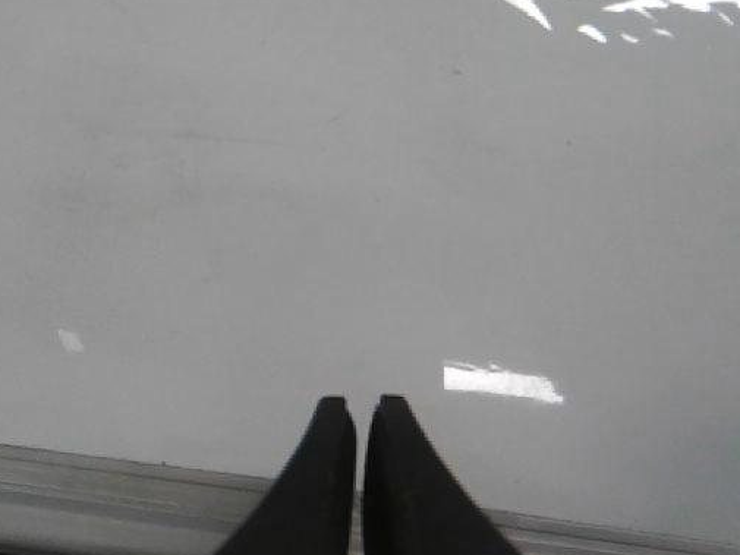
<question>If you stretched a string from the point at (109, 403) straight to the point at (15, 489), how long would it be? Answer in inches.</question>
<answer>The direct distance between the point at (109, 403) and the point at (15, 489) works out to 1.0 in.</answer>
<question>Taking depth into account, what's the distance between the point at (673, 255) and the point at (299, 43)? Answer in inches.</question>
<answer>Going straight from the point at (673, 255) to the point at (299, 43) covers 3.8 in.</answer>
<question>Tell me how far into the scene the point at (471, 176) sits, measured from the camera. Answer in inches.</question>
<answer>The point at (471, 176) appears at a camera distance of 6.5 in.</answer>
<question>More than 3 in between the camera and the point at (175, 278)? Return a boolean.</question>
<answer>True</answer>
